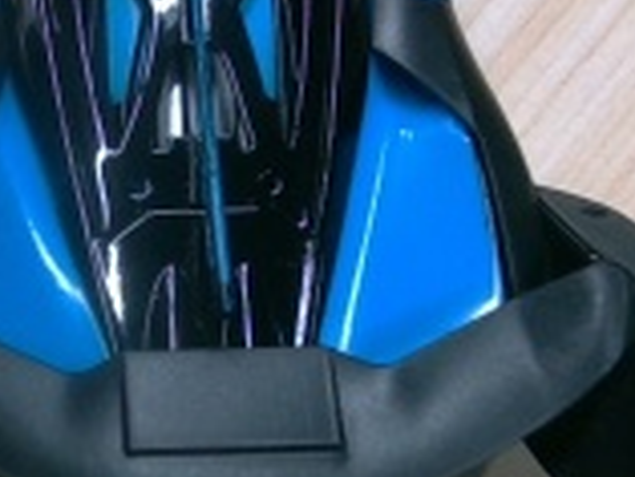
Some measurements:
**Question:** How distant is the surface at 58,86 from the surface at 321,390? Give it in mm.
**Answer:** About 36 mm, straight-line.

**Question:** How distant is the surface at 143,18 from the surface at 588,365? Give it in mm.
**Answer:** About 47 mm, straight-line.

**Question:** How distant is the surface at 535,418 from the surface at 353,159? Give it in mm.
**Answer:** About 27 mm, straight-line.

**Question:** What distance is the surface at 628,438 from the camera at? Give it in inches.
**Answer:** 3.2 in from the camera.

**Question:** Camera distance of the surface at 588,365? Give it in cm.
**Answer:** Close to 7.4 cm.

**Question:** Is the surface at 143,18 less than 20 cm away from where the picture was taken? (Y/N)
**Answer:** Y

